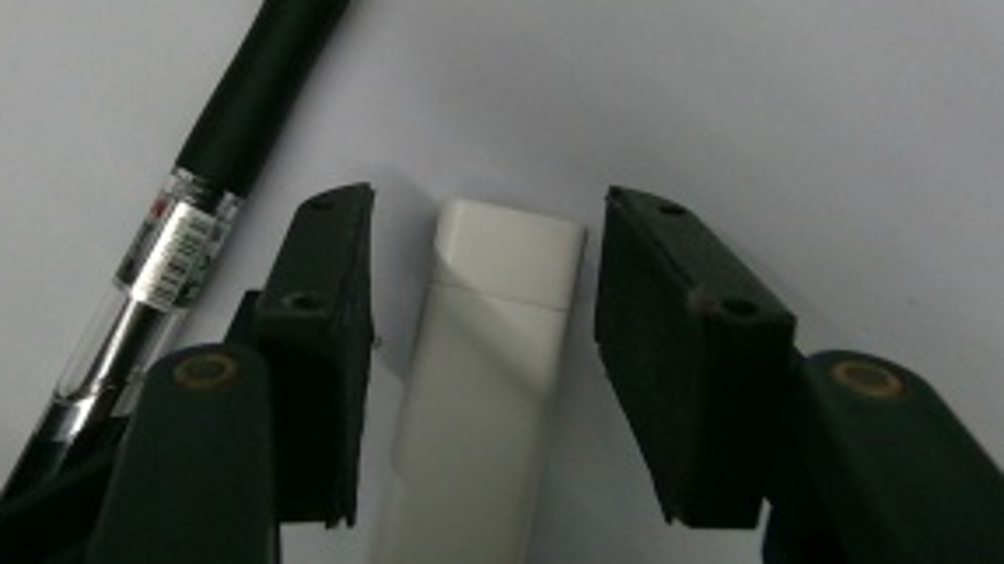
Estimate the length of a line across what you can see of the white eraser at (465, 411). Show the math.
Real size ~ 1.8 cm
Edge pixels: (405, 399), (545, 427)
Apparent size = sqrt((545 - 405)**2 + (427 - 399)**2) = 143 px
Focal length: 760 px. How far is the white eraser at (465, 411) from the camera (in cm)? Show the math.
Depth = focal length * real size / apparent size = 760 * 1.8 / 143 = 9.6 cm
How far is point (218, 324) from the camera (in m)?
0.117
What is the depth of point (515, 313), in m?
0.096
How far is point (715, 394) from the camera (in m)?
0.069
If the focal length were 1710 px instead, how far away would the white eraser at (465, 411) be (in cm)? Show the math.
Depth = focal length * real size / apparent size = 1710 * 1.8 / 143 = 21.5 cm
